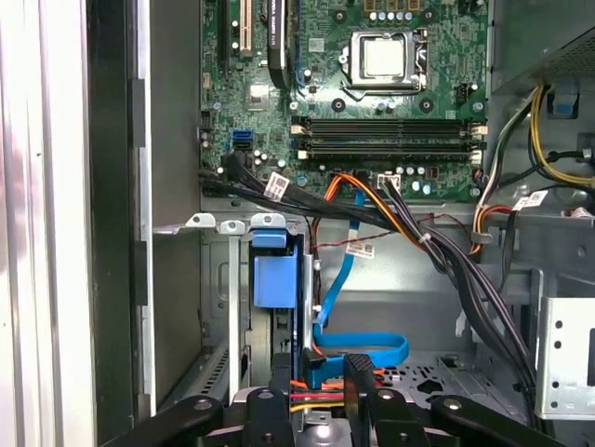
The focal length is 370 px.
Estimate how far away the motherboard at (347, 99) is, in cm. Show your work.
Actual span ≈ 24.7 cm
Endpoints: (200, 98), (485, 101)
Apparent span = √((485 − 200)² + (101 − 98)²) = 285 px
Distance from the camera = focal length × actual span / apparent span = 370 × 24.7 / 285 = 32.1 cm
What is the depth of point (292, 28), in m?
0.283
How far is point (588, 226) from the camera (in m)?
0.193
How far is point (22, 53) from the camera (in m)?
0.350
